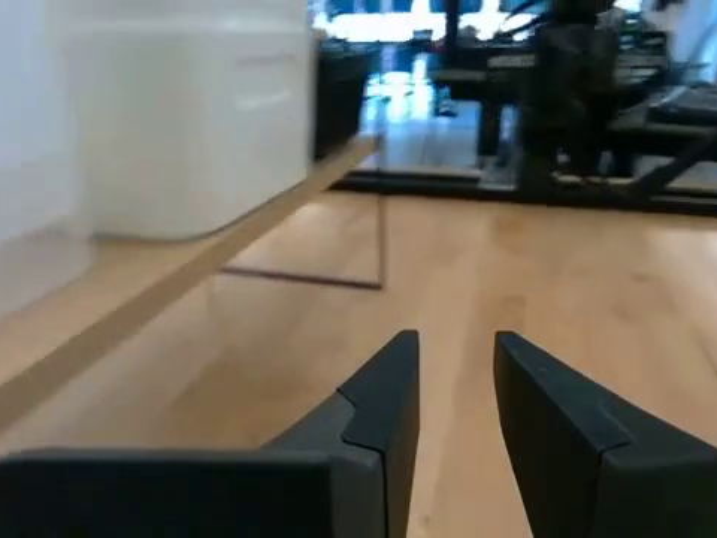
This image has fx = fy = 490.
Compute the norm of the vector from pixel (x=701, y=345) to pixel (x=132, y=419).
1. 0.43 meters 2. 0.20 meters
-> 1
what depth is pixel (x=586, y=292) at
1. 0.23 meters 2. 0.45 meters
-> 2
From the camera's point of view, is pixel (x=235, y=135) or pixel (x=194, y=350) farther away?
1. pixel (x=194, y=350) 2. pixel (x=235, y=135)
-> 1
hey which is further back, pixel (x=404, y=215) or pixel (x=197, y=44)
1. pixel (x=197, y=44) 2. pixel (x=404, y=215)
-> 2
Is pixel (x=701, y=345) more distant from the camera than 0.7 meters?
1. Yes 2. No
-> 2
